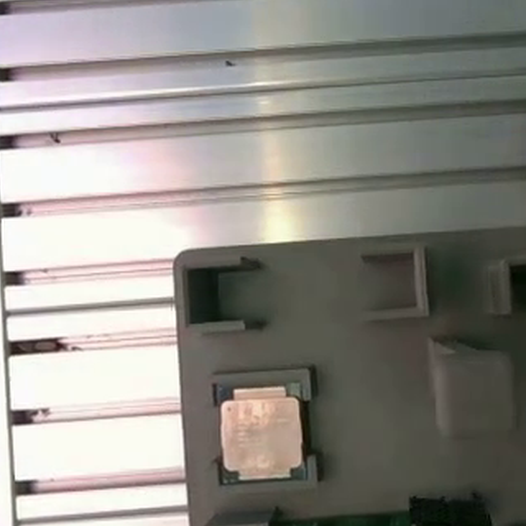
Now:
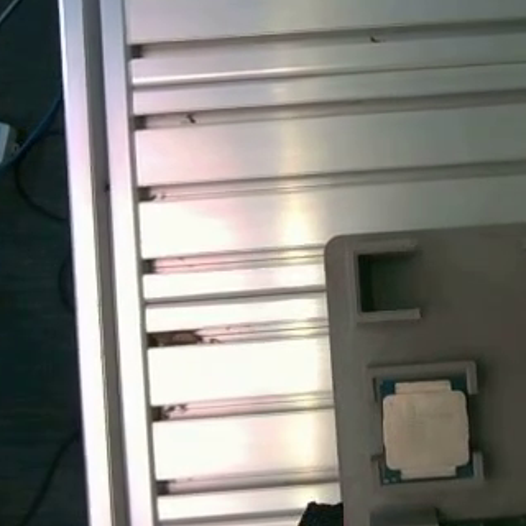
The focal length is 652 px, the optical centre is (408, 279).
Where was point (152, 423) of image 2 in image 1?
[12, 426]
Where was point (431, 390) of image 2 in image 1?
[267, 396]
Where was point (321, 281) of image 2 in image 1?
[173, 293]
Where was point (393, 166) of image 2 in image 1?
[243, 184]
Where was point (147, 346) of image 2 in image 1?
[9, 353]
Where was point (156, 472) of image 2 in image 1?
[16, 473]
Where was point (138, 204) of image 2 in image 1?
[1, 220]
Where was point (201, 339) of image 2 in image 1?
[63, 347]
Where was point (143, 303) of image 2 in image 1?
[5, 313]
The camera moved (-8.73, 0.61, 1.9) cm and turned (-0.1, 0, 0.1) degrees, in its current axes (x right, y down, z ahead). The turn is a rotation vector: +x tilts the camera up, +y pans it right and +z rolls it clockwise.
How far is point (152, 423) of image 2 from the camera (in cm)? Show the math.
In image 1: (12, 426)
Lens distortion: too large to triangulate
Estimated depth: about 34.8 cm
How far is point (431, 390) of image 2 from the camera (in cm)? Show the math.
In image 1: (267, 396)
Lens distortion: small
Corrected for the turn = (267, 396) rotated by (0.1, 0, -0.1) degrees = (267, 395)
Shift in x = 267 - 431 = -164 px
Pixels from centre = 267 - 408 = -141 px
Depth = (focal length * move right - pixels from centre * move ahead) / shift = (652 * (-8.73) - (-141) * 1.9) / (-164) = (-5691.96 - (-267.9)) / (-164) = -5424.06 / (-164) = 33.1 cm
